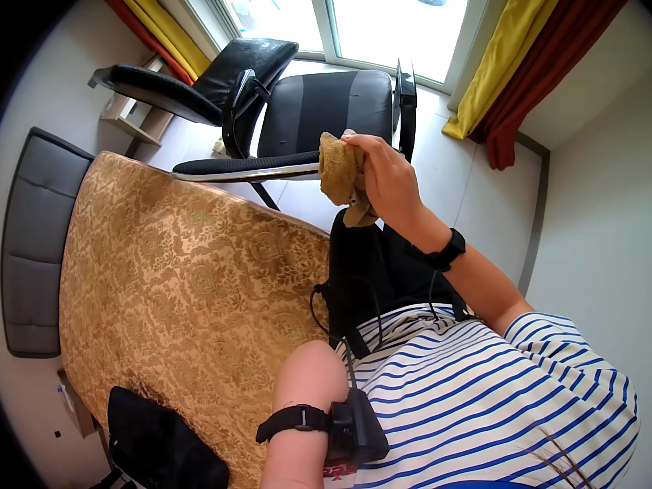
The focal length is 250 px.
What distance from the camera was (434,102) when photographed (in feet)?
3.728

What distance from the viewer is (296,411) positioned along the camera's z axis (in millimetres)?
176

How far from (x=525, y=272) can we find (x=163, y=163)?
225.9 centimetres

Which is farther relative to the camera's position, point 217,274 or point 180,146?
point 180,146

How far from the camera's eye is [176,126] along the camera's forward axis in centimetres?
136.6

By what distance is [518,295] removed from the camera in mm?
275

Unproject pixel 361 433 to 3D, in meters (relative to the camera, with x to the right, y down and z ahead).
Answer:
(0.023, 0.147, 0.153)

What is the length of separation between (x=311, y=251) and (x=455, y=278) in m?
0.434

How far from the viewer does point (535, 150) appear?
921 mm

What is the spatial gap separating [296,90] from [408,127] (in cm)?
46.6

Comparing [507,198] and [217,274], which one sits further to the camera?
[507,198]

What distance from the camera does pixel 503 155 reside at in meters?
0.934

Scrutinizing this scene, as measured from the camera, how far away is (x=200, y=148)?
1.313 m

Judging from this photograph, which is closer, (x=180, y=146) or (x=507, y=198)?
(x=507, y=198)

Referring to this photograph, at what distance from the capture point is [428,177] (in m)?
1.083

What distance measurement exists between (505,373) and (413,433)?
10.5cm

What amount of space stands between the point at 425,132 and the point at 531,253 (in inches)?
31.67

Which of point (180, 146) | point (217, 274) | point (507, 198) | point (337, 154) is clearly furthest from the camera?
point (180, 146)

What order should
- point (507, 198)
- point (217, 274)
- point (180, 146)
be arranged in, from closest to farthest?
point (217, 274)
point (507, 198)
point (180, 146)

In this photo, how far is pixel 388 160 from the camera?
0.869 feet

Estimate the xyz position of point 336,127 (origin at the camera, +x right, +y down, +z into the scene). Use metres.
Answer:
(0.025, -0.360, 0.717)

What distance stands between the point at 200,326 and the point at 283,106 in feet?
2.514

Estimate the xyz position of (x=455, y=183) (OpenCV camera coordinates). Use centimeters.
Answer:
(59.2, -29.5, 103.1)
